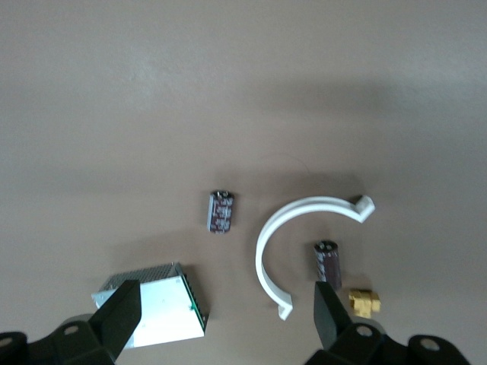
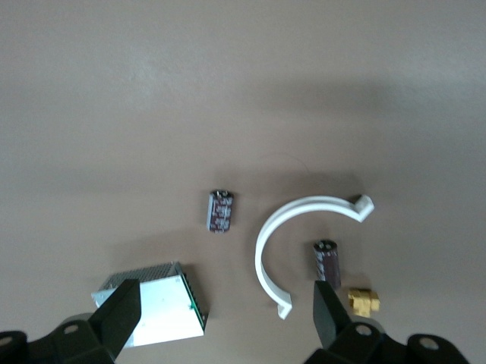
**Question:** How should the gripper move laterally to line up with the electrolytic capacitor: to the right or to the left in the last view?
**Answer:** right

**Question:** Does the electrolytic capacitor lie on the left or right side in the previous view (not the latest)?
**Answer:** right

